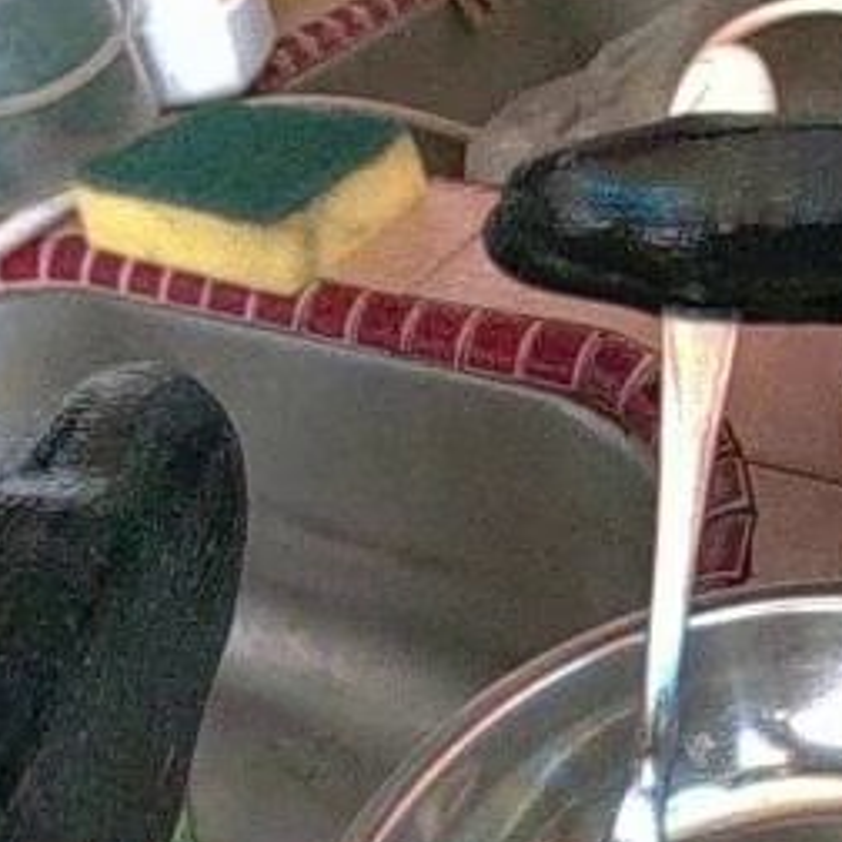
Q1. Suppose another picture is butted against this photo's left edge. Is the yellow-green sponge nearer that shared border than the opposite edge?
A1. Yes.

Q2. Were the yellow-green sponge exchanged with an item placed at the very middle of the picture, in which direction, right or left, would the item be carried?
A2. Left.

